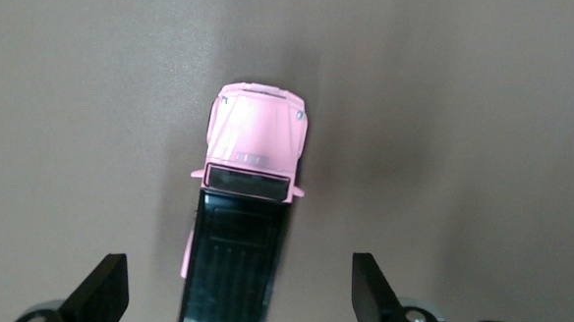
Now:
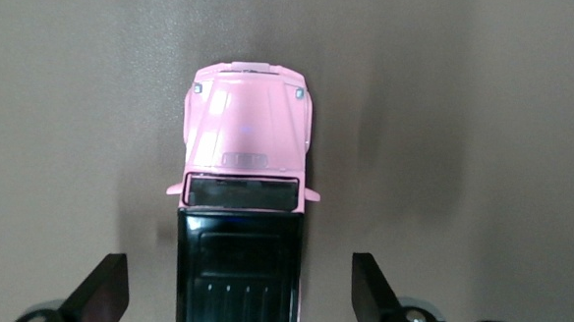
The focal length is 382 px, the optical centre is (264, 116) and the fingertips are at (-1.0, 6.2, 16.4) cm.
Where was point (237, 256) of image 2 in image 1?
[238, 228]
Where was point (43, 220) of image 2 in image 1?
[81, 184]
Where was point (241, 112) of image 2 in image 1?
[253, 123]
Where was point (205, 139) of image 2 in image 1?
[224, 140]
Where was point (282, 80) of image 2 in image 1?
[287, 103]
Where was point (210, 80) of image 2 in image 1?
[234, 95]
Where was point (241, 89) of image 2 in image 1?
[255, 106]
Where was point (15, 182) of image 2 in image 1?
[62, 151]
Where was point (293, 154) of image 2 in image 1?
[288, 160]
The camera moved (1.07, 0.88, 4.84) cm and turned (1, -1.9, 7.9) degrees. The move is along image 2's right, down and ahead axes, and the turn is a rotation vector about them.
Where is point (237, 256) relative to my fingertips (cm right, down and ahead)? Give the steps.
Same point in image 1: (238, 228)
Lens distortion: small
With the camera's turn undone = (238, 228) rotated by (-1, 1.9, -7.9) degrees = (267, 237)
Disparity in x = 267 - 237 = 30 px
Pixels from centre = 267 - 264 = 3 px
Depth = (focal length * move right - pixels from centre * move ahead) / disparity = (382 * 1.07 - 3 * 4.84) / 30 = (408.74 - 14.52) / 30 = 394.22 / 30 = 13.1 cm
Right of the camera = (x - centre x) * depth / focal length = (237 - 264) * 13.1 / 382 = -0.9 cm
Down from the camera = (y - centre y) * depth / focal length = (256 - 116) * 13.1 / 382 = 4.8 cm
Offset = (right, down, depth) - fingertips = (-0.9, 4.8, 13.1) - (-1.0, 6.2, 16.4) = (0.1, -1.4, -3.3) cm
Would the fingertips close on that exact spot? maybe
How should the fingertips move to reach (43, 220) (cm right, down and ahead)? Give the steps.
Same point in image 1: (81, 184)
Lens distortion: small
With the camera's turn undone = (81, 184) rotated by (-1, 1.9, -7.9) degrees = (107, 213)
Disparity in x = 107 - 43 = 64 px
Pixels from centre = 107 - 264 = -157 px
Depth = (focal length * move right - pixels from centre * move ahead) / disparity = (382 * 1.07 - (-157) * 4.84) / 64 = (408.74 - (-759.88)) / 64 = 1168.62 / 64 = 18.3 cm
Right of the camera ~ -10.7 cm
Down from the camera ~ 5.1 cm
Offset = (right, down, depth) - fingertips = (-10.7, 5.1, 18.3) - (-1.0, 6.2, 16.4) = (-9.7, -1.1, 1.9) cm
Would the fingertips close on that exact spot? no
